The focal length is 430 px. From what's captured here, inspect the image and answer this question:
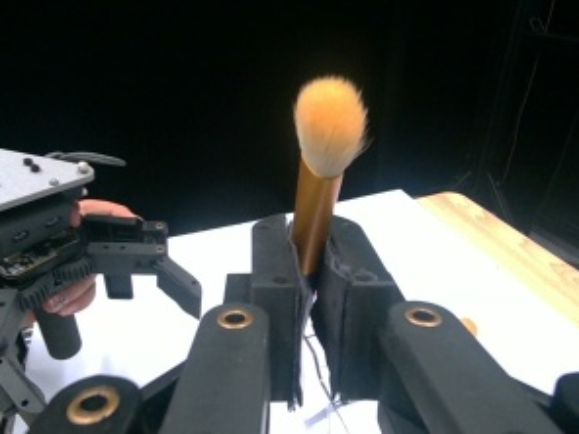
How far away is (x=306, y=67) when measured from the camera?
110.5cm

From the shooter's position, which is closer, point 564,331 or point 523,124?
point 564,331

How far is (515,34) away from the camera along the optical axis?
49.56 inches

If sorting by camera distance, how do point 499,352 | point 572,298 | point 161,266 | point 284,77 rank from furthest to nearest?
1. point 284,77
2. point 572,298
3. point 499,352
4. point 161,266

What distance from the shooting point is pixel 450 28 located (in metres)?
1.24

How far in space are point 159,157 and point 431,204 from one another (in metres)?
0.67

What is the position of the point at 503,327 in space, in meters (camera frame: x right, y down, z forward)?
(0.205, 0.106, 0.417)

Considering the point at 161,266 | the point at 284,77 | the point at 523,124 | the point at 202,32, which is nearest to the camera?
the point at 161,266

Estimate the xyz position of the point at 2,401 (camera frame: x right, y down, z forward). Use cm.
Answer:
(-13.2, 8.5, 18.5)

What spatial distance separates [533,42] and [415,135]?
0.41 m

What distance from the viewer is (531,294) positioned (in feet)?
1.50

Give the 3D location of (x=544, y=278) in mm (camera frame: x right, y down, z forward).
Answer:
(292, 71, 501)

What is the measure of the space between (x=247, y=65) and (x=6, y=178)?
889 mm

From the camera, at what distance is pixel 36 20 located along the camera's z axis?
2.735 ft

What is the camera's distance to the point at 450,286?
46.7 centimetres

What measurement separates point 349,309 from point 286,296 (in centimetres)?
1.2

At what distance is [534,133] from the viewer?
1441mm

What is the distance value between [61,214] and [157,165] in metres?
0.83

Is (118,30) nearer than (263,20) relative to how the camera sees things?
Yes

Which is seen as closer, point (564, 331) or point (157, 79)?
point (564, 331)

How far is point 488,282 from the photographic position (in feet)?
1.55

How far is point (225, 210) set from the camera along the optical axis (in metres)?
1.18

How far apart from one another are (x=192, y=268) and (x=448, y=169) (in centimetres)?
120.5
